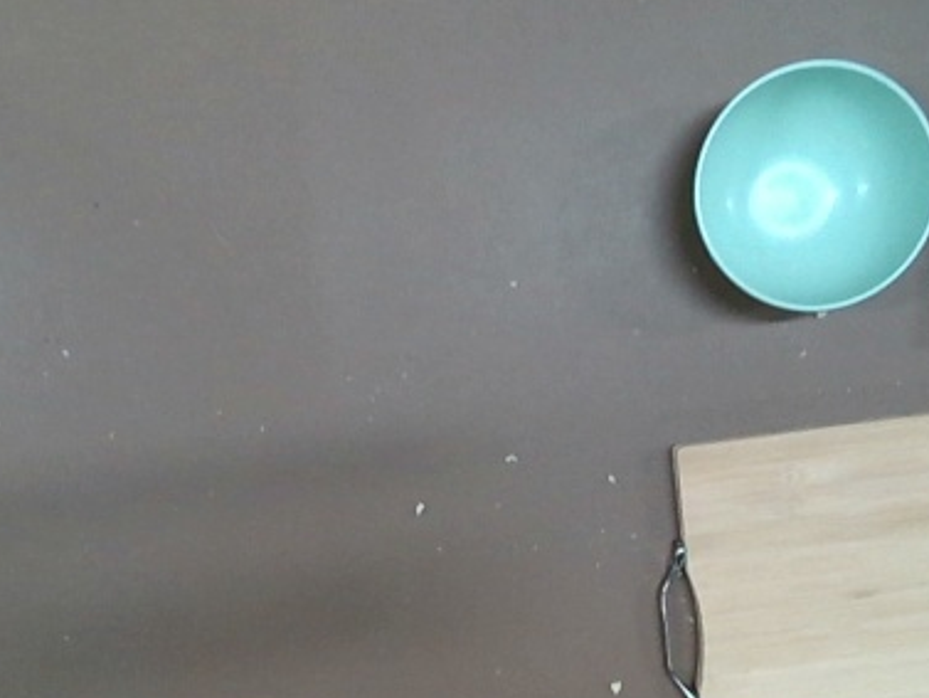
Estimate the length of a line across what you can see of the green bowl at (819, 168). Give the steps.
Physical size ≈ 13.7 cm
Edges: (818, 60), (818, 312)
Apparent size = 312 - 60 = 252 px
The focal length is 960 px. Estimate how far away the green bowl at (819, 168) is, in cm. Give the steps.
Depth = focal length × physical size / apparent size = 960 × 13.7 / 252 = 52.2 cm
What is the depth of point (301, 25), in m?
0.57
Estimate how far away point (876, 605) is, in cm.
59.2
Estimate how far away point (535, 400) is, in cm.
59.7
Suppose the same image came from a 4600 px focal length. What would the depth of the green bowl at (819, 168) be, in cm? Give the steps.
Depth = focal length × physical size / apparent size = 4600 × 13.7 / 252 = 250.1 cm
